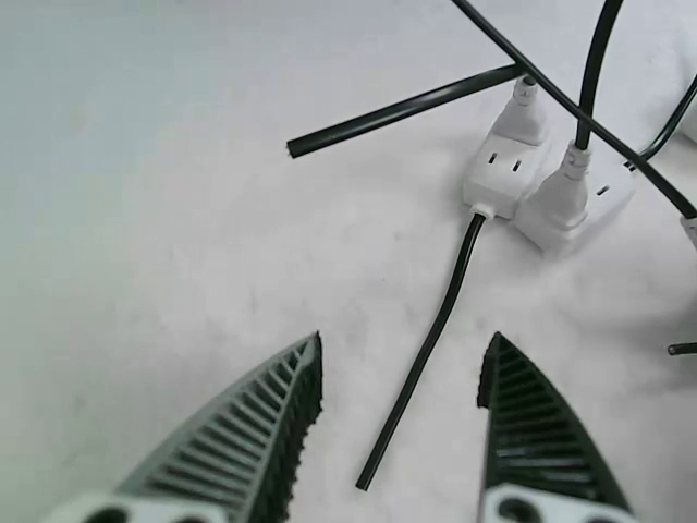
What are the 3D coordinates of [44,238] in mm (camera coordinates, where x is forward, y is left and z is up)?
(284, 175, 14)

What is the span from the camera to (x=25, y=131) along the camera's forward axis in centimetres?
33.6

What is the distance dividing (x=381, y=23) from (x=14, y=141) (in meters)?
0.265

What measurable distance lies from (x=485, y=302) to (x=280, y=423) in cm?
15.4

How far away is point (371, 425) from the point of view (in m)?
0.207

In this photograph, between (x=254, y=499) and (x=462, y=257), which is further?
(x=462, y=257)

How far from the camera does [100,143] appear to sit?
1.051 feet

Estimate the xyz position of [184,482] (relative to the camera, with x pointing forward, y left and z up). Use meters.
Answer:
(0.081, 0.027, -0.036)

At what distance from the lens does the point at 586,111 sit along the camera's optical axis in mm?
178

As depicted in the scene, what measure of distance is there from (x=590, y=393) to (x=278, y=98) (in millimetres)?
247

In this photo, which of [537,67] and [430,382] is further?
[537,67]

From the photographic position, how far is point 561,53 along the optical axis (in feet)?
1.017

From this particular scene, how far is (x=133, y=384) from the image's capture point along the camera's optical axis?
0.230 meters

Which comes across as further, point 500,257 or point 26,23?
point 26,23

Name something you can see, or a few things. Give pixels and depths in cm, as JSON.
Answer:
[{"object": "thin black lead", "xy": [436, 328], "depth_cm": 22.3}, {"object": "tapered white seated plug", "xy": [561, 196], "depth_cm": 21.1}, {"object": "glossy white slotted socket", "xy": [503, 163], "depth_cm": 24.3}]

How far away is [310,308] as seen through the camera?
0.782ft

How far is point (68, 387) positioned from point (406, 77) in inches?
10.19

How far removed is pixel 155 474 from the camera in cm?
8.2
